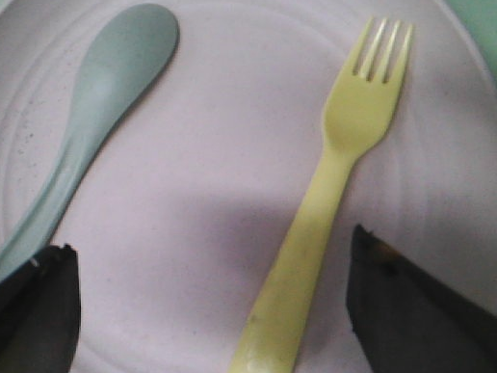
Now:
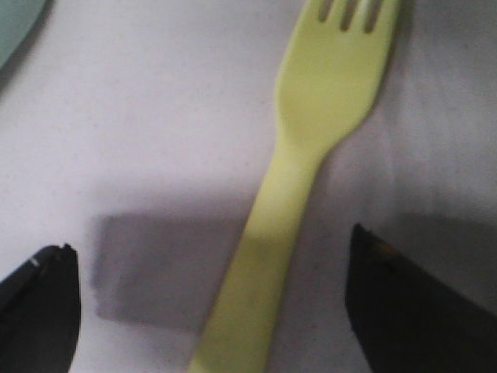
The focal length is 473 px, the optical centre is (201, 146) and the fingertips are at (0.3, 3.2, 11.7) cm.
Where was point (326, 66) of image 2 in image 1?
[356, 102]
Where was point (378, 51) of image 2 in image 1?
[390, 95]
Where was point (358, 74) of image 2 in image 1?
[378, 109]
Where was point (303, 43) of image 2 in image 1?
[342, 87]
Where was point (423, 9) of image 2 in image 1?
[420, 71]
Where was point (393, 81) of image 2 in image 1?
[401, 116]
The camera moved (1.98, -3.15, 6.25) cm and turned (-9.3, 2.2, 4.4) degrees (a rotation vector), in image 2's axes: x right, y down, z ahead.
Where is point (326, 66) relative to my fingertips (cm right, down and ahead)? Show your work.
Same point in image 1: (356, 102)
Lens distortion: small
Without the rotation = (356, 102) rotated by (9.3, -2.2, -4.4) degrees = (334, 12)
Disparity in y = 12 - 66 = -54 px
Pixels from centre = 12 - 146 = -134 px
Depth = (focal length · move down - pixels from centre · move ahead) / disparity = (473 · (-3.15) - (-134) · 6.25) / (-54) = (-1489.95 - (-837.5)) / (-54) = -652.45 / (-54) = 12.1 cm
Right of the camera = (x - centre x) · depth / focal length = (326 - 201) · 12.1 / 473 = 3.2 cm
Down from the camera = (y - centre y) · depth / focal length = (66 - 146) · 12.1 / 473 = -2.0 cm
From the fingertips = (right, down, depth) - fingertips = (3.2, -2.0, 12.1) - (0.3, 3.2, 11.7) = (2.9, -5.2, 0.4) cm
Between the fingers? no
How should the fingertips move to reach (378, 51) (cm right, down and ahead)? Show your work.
Same point in image 1: (390, 95)
Lens distortion: small
Without the rotation = (390, 95) rotated by (9.3, -2.2, -4.4) degrees = (368, 2)
Disparity in y = 2 - 51 = -49 px
Pixels from centre = 2 - 146 = -144 px
Depth = (focal length · move down - pixels from centre · move ahead) / disparity = (473 · (-3.15) - (-144) · 6.25) / (-49) = (-1489.95 - (-900)) / (-49) = -589.95 / (-49) = 12.0 cm
Right of the camera = (x - centre x) · depth / focal length = (378 - 201) · 12.0 / 473 = 4.5 cm
Down from the camera = (y - centre y) · depth / focal length = (51 - 146) · 12.0 / 473 = -2.4 cm
From the fingertips = (right, down, depth) - fingertips = (4.5, -2.4, 12.0) - (0.3, 3.2, 11.7) = (4.2, -5.6, 0.3) cm
Between the fingers? no
